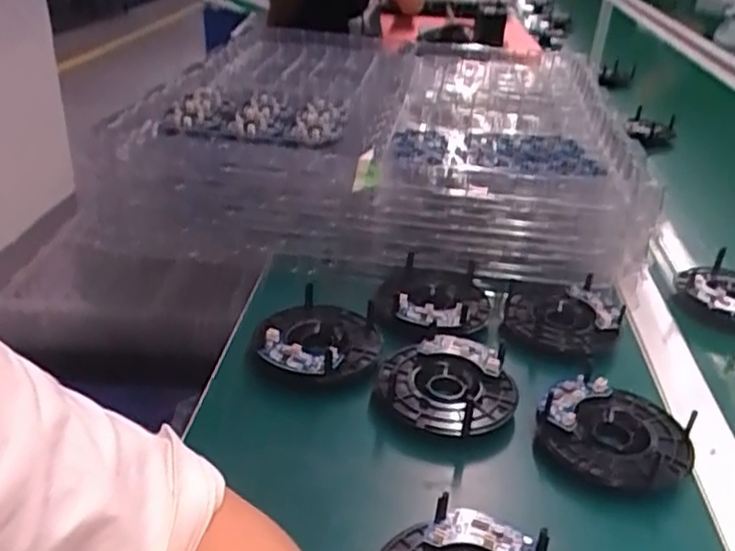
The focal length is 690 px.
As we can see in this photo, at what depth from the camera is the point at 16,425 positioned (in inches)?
9.08

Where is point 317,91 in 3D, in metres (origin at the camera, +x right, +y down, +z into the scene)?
(-0.060, -0.219, 0.825)

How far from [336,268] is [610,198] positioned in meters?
0.26

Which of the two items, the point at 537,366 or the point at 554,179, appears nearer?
the point at 537,366

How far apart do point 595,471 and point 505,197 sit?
260mm

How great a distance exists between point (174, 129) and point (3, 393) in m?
0.57

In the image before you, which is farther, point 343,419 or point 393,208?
point 393,208

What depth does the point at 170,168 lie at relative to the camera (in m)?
0.69

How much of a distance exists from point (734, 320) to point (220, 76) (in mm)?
661

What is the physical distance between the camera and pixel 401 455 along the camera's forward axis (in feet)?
1.57

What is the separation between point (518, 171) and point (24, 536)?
0.51m

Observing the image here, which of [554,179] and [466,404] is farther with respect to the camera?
[554,179]

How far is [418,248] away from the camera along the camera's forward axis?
0.65 metres

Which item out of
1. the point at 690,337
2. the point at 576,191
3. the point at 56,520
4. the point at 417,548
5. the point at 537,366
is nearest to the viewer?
the point at 56,520

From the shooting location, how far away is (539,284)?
645mm

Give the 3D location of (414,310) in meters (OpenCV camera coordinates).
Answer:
(0.039, 0.029, 0.576)

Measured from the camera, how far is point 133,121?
728 millimetres

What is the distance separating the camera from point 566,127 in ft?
2.82

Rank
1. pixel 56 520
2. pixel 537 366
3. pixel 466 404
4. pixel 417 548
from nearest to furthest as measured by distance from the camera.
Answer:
1. pixel 56 520
2. pixel 417 548
3. pixel 466 404
4. pixel 537 366

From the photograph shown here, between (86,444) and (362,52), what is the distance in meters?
0.95

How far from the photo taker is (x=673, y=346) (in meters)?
0.65

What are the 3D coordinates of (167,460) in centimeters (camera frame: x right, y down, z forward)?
(-8.4, 7.8, 29.1)

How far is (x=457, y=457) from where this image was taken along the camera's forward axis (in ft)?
1.55
